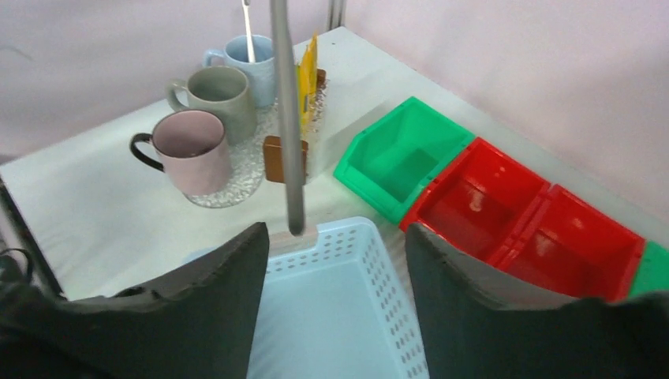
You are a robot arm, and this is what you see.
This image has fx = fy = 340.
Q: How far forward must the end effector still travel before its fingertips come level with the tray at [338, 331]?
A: About 4.0 centimeters.
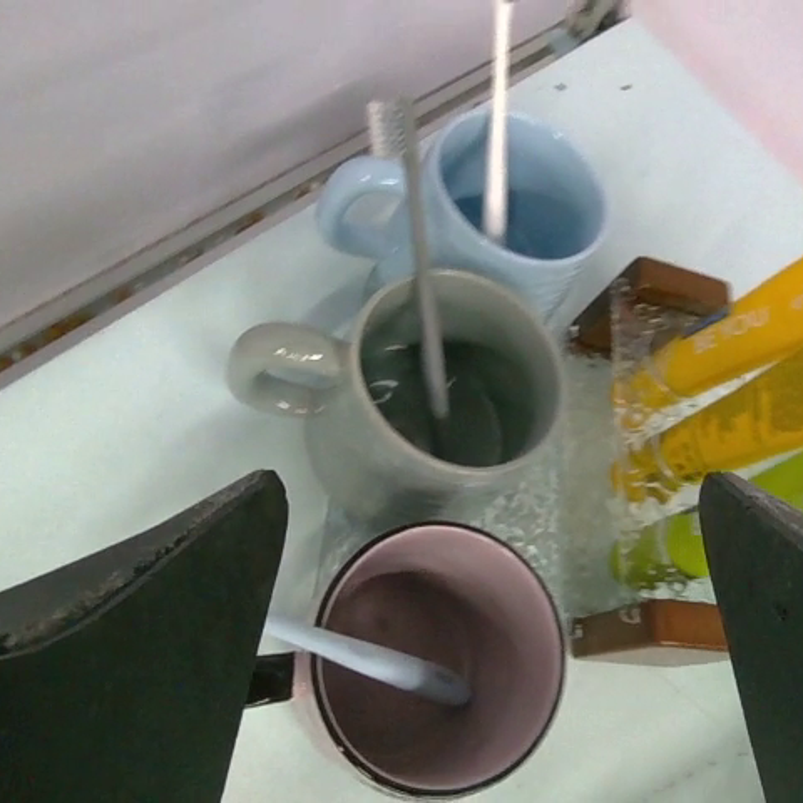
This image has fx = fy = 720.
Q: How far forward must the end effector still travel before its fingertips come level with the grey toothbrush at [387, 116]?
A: About 16.3 centimeters.
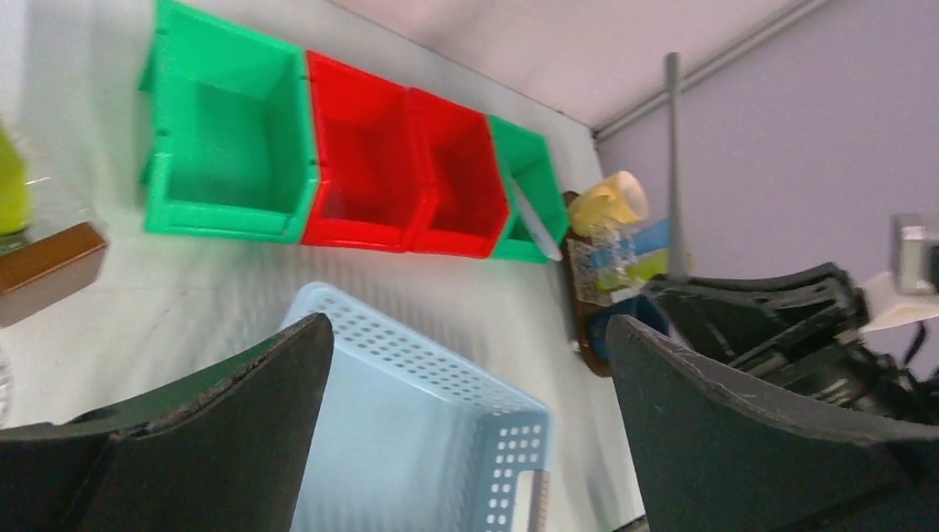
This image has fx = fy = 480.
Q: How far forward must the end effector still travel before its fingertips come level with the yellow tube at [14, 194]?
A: About 9.7 centimeters.
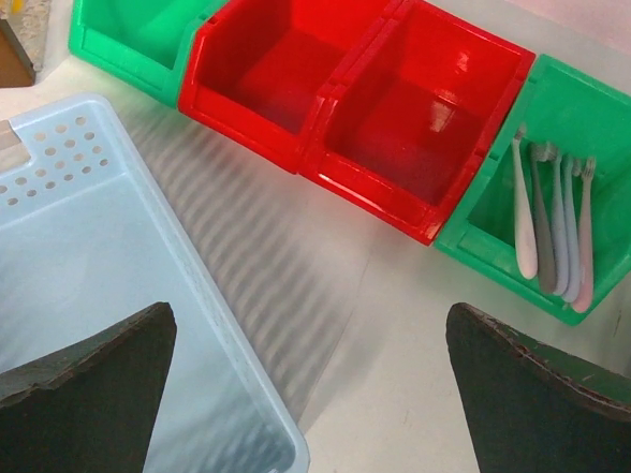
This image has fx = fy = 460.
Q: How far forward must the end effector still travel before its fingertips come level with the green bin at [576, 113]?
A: About 26.1 centimeters.
